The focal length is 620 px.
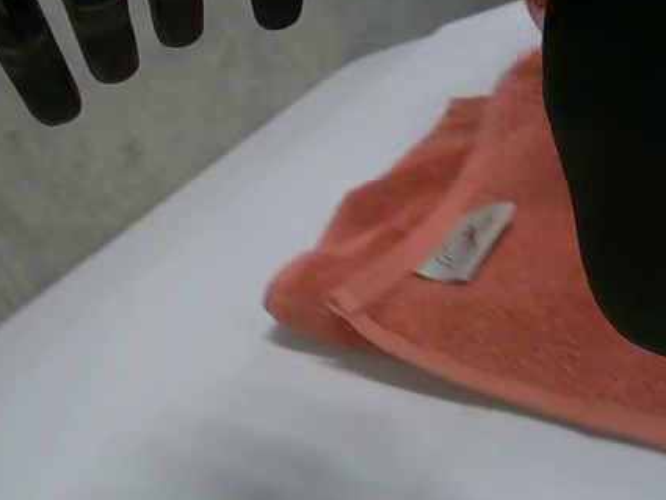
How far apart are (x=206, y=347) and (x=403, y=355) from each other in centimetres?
15.3

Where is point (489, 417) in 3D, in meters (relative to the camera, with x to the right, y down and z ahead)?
(0.057, 0.061, 0.227)

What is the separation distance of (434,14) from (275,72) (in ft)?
1.516

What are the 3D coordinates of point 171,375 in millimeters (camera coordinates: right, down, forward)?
(-94, 73, 351)

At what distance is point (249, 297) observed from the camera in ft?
1.309

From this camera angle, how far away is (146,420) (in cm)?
32.1

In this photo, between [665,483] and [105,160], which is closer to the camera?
[665,483]

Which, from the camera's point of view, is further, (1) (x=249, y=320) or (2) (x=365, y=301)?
(1) (x=249, y=320)

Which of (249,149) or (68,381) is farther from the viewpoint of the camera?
(249,149)

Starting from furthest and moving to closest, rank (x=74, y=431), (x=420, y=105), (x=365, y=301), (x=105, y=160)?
1. (x=105, y=160)
2. (x=420, y=105)
3. (x=74, y=431)
4. (x=365, y=301)

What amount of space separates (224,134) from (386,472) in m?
0.677

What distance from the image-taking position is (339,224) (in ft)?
1.271

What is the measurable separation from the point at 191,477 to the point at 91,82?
562 mm

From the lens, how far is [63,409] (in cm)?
37.4

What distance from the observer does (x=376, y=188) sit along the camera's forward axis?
39.7cm

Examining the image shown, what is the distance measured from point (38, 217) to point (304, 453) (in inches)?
20.30

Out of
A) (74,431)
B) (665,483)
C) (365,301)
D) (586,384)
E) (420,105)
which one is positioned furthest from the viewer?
(420,105)

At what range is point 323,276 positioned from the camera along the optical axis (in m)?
0.306

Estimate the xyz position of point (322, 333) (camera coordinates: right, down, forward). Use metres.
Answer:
(-0.006, 0.040, 0.294)

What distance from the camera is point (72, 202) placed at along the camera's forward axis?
675 millimetres

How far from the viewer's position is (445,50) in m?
0.767

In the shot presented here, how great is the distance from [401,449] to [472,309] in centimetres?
6.3

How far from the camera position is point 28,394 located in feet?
1.371
